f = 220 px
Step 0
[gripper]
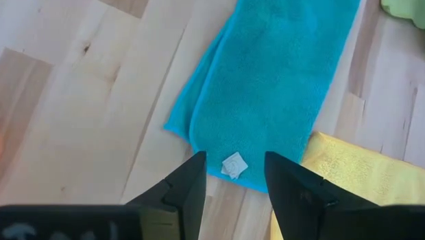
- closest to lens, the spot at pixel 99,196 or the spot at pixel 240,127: The spot at pixel 99,196
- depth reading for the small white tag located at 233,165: 0.233 m
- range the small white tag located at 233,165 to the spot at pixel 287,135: 0.074 m
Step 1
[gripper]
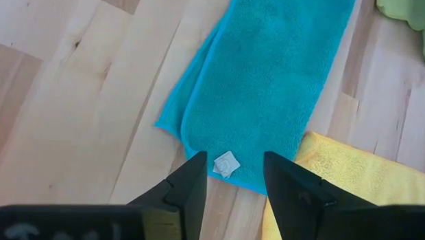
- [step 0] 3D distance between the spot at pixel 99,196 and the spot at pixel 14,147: 0.081 m
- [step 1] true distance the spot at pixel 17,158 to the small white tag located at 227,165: 0.188 m
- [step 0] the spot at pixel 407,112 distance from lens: 0.325 m
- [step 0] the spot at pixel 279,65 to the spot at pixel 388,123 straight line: 0.195 m
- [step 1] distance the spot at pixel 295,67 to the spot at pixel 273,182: 0.211 m
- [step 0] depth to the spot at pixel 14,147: 0.188 m
